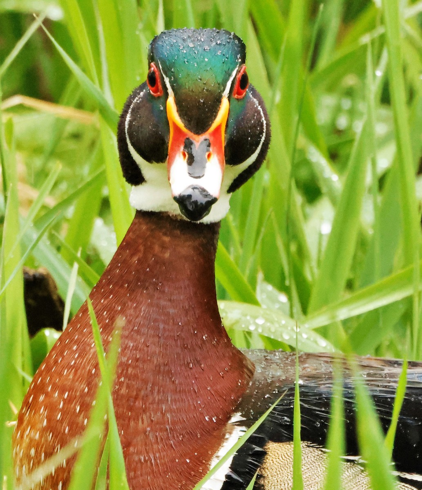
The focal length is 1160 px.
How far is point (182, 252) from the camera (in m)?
0.340
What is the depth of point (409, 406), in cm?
33.6
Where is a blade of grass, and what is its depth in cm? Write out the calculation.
Position in the image: (343, 230)
Edges: (321, 306), (365, 121)
Span in pixels = √((365 − 321)² + (306 − 121)²) = 190 px
True span ≈ 6.8 cm
Distance = focal length × true span ÷ span in pixels = 1160 × 6.8 ÷ 190 = 41.5 cm
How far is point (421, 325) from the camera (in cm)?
38.6
